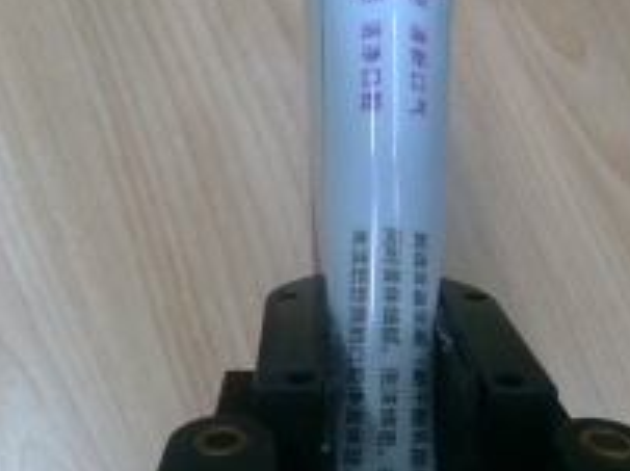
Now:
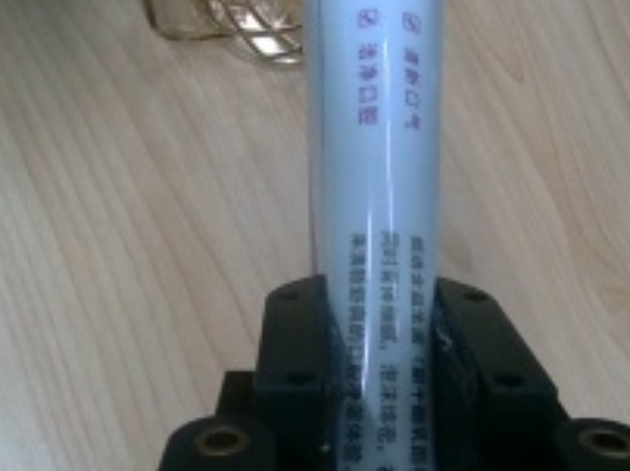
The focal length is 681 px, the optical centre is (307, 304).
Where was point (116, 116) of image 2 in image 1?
out of view
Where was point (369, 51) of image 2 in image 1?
moved
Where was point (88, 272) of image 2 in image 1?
[214, 160]
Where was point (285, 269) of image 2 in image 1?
hidden
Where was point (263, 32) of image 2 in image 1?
out of view
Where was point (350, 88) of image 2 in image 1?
moved
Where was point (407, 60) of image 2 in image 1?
moved
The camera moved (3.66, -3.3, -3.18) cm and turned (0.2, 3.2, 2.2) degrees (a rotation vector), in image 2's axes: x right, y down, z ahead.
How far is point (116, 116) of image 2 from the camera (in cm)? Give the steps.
Match in image 1: out of view, so can't triangulate
Depth by eye ≈ 26.1 cm
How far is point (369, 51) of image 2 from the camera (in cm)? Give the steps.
Match in image 1: it moved, so can't triangulate
Depth by eye ≈ 9.6 cm
